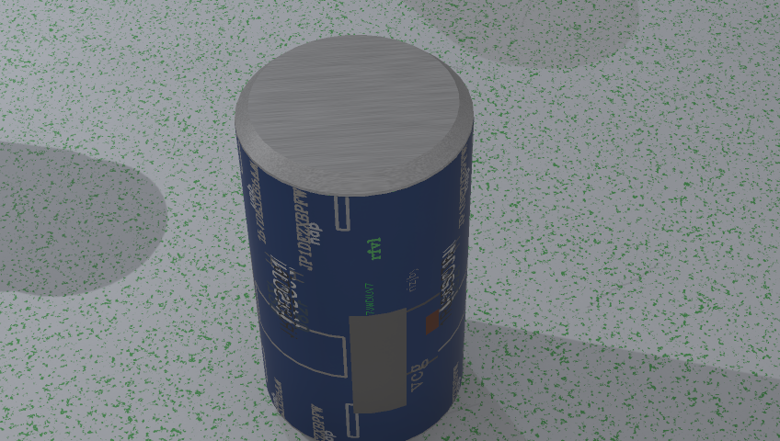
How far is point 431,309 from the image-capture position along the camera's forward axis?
1.314 ft

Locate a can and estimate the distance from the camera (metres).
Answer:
(359, 233), 0.366 metres

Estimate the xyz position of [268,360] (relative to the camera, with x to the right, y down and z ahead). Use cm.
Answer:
(-3.8, 4.4, 43.4)

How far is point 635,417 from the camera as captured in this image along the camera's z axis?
1.476ft

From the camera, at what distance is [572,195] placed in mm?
523

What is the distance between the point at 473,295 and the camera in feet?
1.602

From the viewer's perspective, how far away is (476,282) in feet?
1.616

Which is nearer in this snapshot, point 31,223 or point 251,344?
point 251,344

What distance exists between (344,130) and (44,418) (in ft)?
0.524

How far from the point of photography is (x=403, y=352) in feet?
1.333

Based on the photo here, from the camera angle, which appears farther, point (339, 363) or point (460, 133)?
point (339, 363)

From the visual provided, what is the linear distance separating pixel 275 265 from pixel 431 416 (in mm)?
84

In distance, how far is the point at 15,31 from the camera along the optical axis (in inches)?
23.57

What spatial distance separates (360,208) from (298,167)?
1.9cm

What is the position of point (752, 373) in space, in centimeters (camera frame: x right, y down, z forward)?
(12.2, 5.2, 46.2)

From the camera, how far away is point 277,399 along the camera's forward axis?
44.2cm

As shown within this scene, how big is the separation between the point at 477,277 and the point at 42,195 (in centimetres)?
17.1

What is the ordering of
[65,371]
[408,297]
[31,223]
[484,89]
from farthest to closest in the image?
[484,89], [31,223], [65,371], [408,297]
